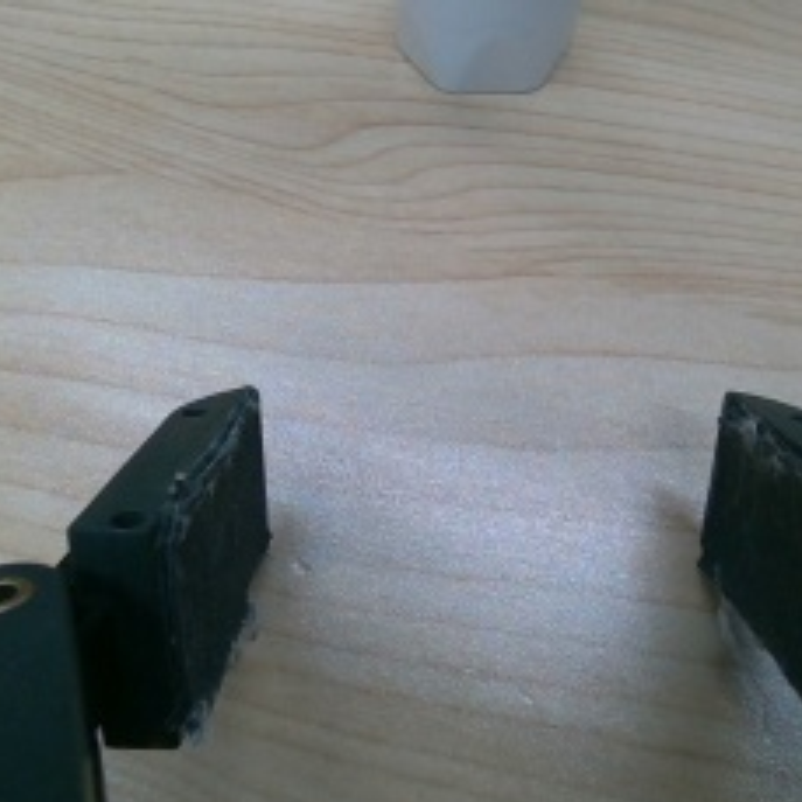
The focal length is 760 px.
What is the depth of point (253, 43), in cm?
15.8
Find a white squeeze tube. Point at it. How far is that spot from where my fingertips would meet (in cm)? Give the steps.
Where the fingertips would meet: at (485, 478), depth ≈ 11.2 cm
White squeeze tube: at (485, 43), depth ≈ 14.1 cm
Ahead = object depth - fingertip depth = 14.1 - 11.2 = 2.9 cm
Right of the fingertips ≈ 0.2 cm
Down from the fingertips ≈ -7.9 cm
Distance = √(ahead² + right² + down²) = √(2.9² + 0.2² + (-7.9)²) = 8.4 cm
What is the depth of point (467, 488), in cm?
11.1
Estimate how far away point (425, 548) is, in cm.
10.7
